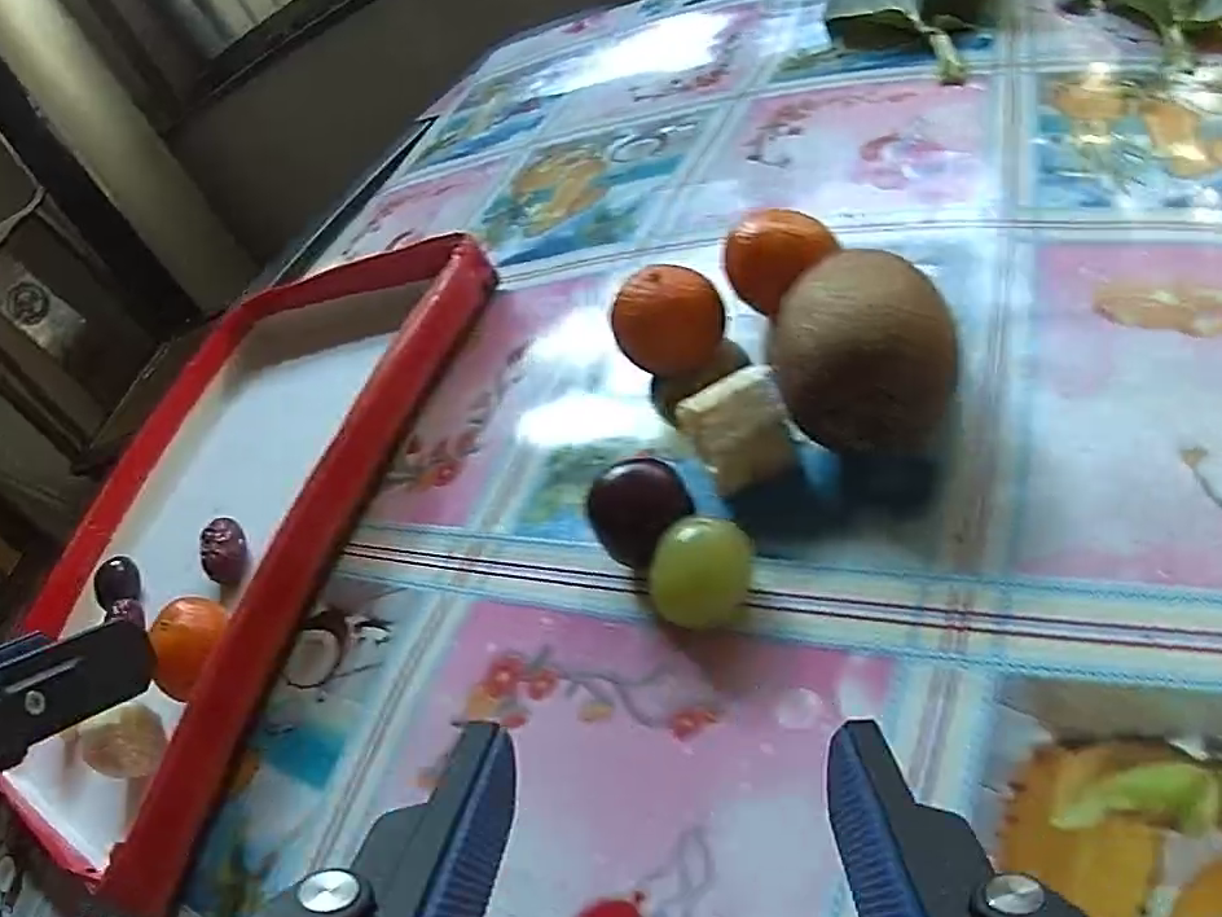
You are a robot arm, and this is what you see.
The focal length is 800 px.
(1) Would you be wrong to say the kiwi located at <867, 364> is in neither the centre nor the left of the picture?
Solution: no
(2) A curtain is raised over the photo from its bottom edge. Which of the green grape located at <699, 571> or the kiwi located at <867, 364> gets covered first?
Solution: the green grape
